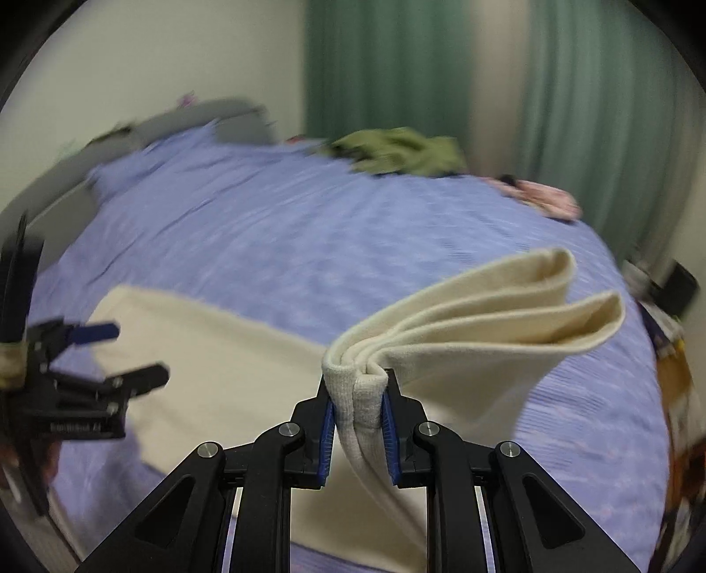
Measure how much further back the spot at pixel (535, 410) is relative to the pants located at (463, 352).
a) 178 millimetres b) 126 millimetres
a)
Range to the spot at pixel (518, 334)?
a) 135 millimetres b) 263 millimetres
a)
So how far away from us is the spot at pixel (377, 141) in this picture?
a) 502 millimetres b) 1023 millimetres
b)
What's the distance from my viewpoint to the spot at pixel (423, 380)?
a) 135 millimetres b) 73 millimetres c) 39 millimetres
a)
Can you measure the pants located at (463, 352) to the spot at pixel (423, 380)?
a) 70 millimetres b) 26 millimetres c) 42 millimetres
b)
